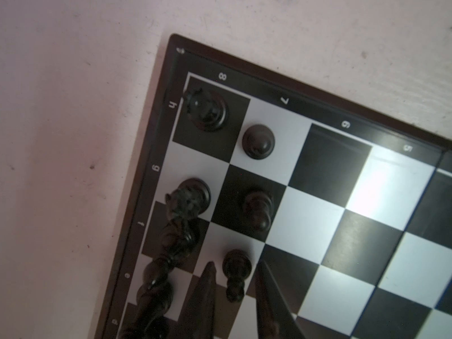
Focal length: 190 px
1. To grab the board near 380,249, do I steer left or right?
right
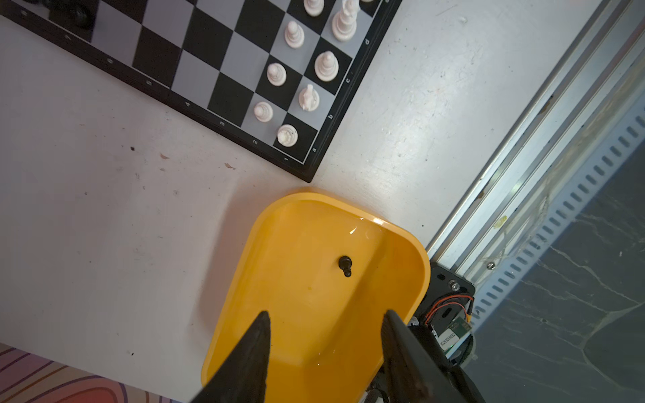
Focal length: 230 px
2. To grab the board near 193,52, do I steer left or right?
left
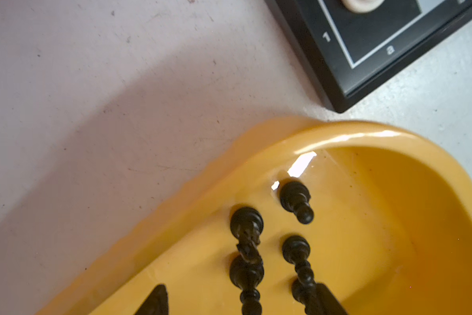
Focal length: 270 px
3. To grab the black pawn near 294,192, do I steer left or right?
right
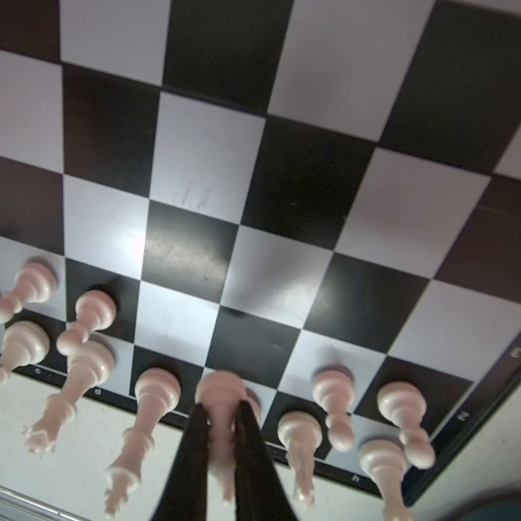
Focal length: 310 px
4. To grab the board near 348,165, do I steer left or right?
right
